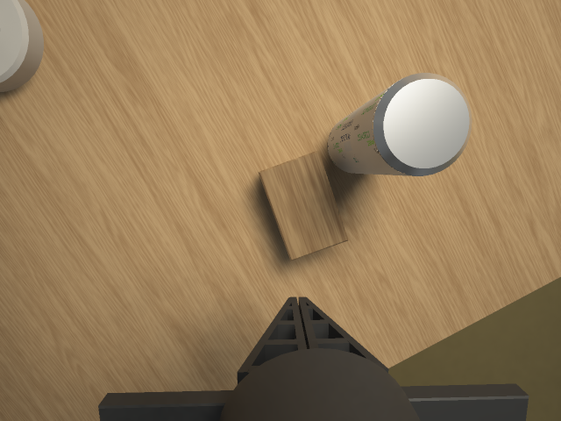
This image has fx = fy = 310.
(1) From the camera's viewpoint, is the block at pixel [303, 205] closer in than the can at pixel [404, 129]? Return a boolean.
Solution: False
(2) Give me the range from the camera to pixel [75, 155]. Tell me briefly.
Solution: About 282 mm.
(3) Looking at this photo, is pixel [526, 258] or pixel [537, 403] farther from where the picture was taken? Tell me briefly.
Solution: I'd go with pixel [537, 403].
